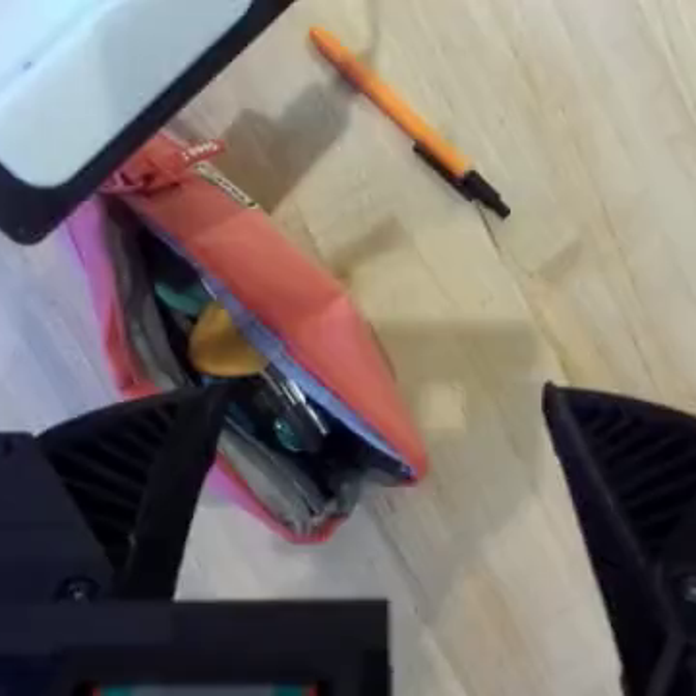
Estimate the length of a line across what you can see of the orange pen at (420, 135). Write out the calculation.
True size: about 14.5 cm
Edges: (309, 33), (507, 215)
Size in pixels = sqrt((507 - 309)^2 + (215 - 33)^2) = 269 px
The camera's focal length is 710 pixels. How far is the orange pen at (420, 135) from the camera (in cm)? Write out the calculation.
Distance from the camera = focal length * true size / size in pixels = 710 * 14.5 / 269 = 38.3 cm
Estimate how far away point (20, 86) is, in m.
0.167
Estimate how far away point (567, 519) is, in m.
0.415
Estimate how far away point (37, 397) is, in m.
0.375
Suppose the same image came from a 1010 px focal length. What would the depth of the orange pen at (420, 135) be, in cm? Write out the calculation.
Distance from the camera = focal length * true size / size in pixels = 1010 * 14.5 / 269 = 54.4 cm
